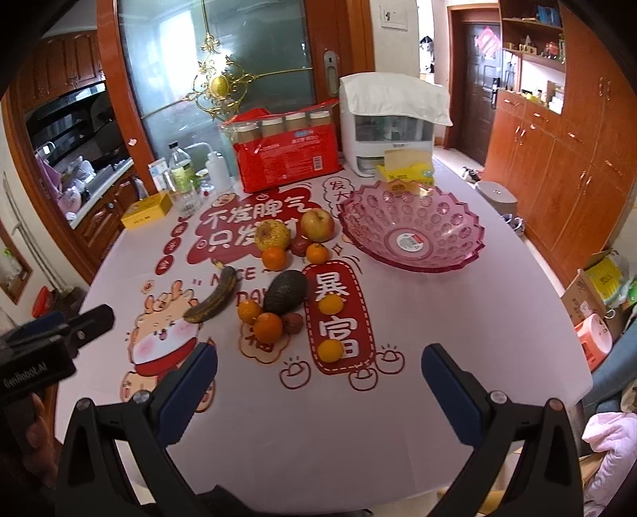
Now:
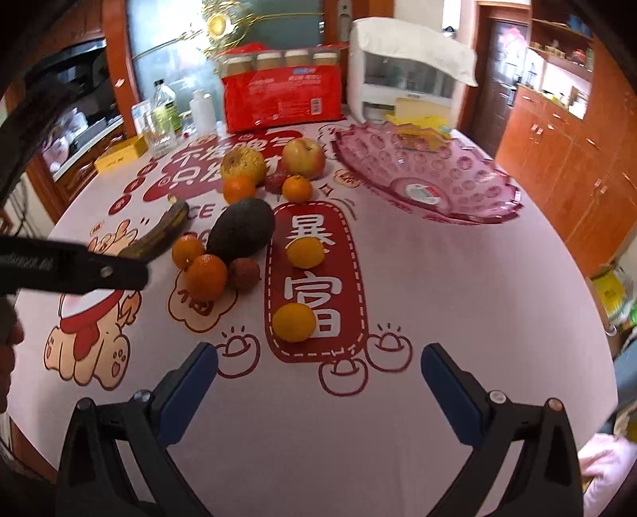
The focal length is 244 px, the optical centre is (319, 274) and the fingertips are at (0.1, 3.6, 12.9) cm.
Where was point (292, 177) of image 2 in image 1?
[312, 245]
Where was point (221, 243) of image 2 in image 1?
[275, 306]
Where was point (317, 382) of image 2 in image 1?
[348, 385]
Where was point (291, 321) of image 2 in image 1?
[327, 350]
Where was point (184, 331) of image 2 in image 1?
[256, 364]
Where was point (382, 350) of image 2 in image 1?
[386, 361]
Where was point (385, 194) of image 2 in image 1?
[381, 248]
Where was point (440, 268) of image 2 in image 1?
[423, 301]
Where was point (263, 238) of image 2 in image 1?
[302, 298]
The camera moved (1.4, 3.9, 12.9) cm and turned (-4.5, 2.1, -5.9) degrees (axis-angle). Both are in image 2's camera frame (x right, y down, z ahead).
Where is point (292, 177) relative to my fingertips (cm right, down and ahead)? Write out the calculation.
In image 1: (312, 245)
Lens distortion: too large to triangulate
Depth by eye ≈ 29.7 cm
Right of the camera ≈ -3.5 cm
Down from the camera ≈ -12.5 cm
Offset = (right, down, depth) - fingertips = (-3.5, -12.5, 29.7) - (0.1, 3.6, 12.9) = (-3.6, -16.1, 16.8) cm
Is that point where the fingertips would close? no
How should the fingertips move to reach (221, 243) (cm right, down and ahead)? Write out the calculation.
In image 1: (275, 306)
Lens distortion: too large to triangulate
Depth by eye ≈ 22.7 cm
Right of the camera ≈ -9.7 cm
Down from the camera ≈ -3.0 cm
Offset = (right, down, depth) - fingertips = (-9.7, -3.0, 22.7) - (0.1, 3.6, 12.9) = (-9.8, -6.6, 9.8) cm
Is that point where the fingertips would close? no
